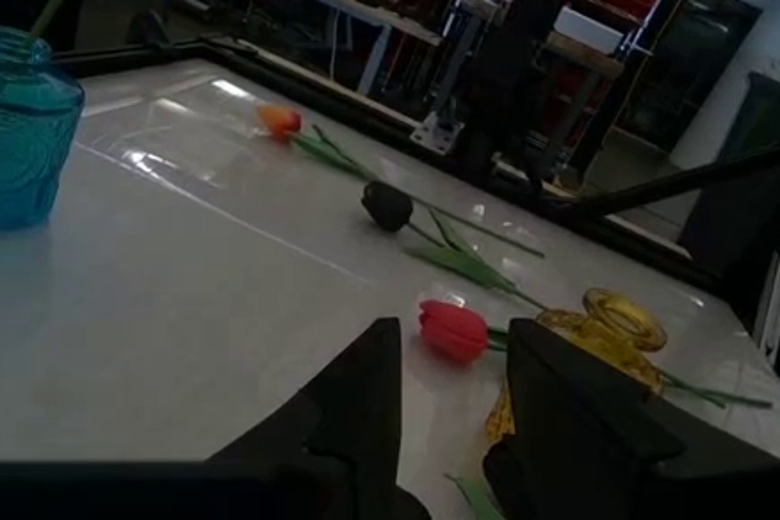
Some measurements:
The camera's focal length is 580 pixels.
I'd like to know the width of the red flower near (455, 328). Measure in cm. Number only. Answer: 4.5
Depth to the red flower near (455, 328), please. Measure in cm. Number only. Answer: 36.9
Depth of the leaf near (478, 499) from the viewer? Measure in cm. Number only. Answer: 27.9
